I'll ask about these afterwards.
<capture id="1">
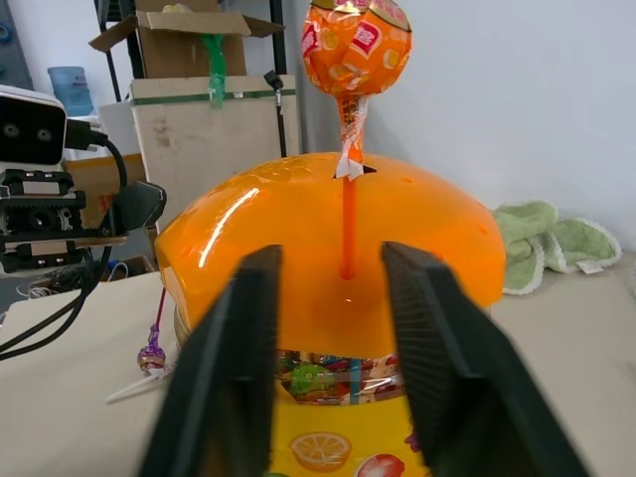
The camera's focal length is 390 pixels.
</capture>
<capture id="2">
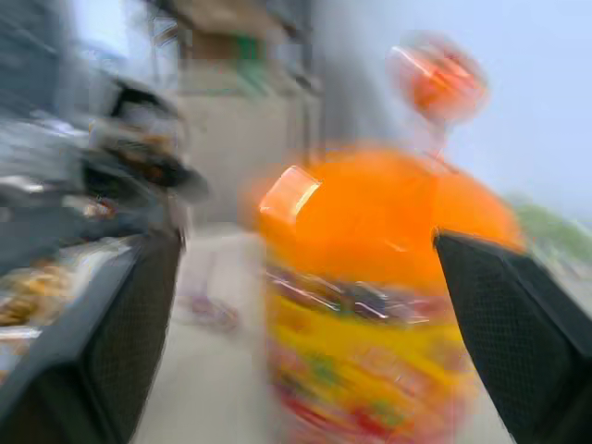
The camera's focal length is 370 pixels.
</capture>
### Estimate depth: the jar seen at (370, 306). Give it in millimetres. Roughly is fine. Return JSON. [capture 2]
{"result_mm": 175}

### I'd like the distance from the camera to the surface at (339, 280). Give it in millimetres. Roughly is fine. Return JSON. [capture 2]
{"result_mm": 177}

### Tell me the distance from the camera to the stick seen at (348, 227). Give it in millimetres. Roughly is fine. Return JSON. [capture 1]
{"result_mm": 120}

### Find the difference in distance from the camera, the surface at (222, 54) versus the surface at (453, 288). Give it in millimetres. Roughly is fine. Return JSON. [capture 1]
{"result_mm": 814}

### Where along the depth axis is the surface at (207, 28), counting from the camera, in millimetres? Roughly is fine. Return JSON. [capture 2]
{"result_mm": 906}

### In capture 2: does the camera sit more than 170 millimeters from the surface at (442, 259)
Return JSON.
{"result": false}

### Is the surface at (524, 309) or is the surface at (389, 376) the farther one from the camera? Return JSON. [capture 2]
{"result": "surface at (389, 376)"}

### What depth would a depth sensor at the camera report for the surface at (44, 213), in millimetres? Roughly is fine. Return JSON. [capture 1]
{"result_mm": 217}

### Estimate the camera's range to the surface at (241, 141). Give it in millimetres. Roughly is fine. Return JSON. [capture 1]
{"result_mm": 976}

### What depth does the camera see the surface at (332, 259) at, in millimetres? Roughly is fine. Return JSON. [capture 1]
{"result_mm": 123}

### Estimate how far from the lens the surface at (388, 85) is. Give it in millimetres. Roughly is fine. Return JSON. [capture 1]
{"result_mm": 105}

